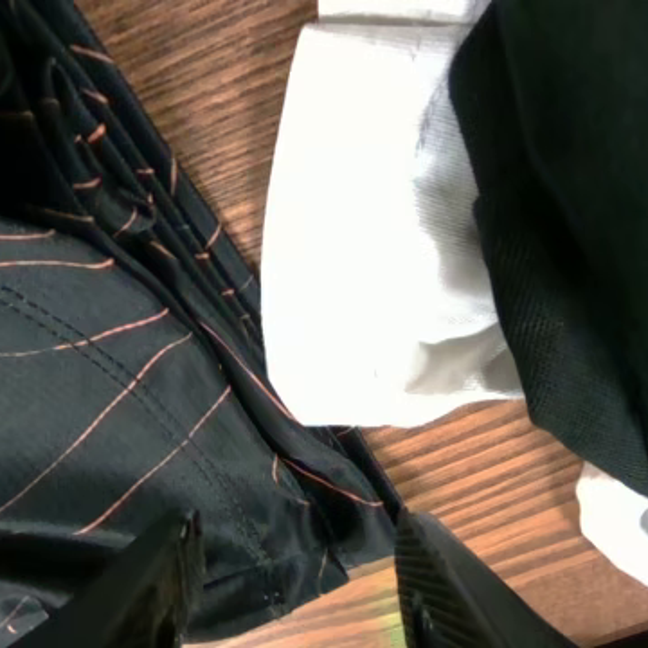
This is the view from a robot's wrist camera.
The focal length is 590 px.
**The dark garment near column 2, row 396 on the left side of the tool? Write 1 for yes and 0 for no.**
1

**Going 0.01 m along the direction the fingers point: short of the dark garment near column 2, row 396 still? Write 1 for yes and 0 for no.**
1

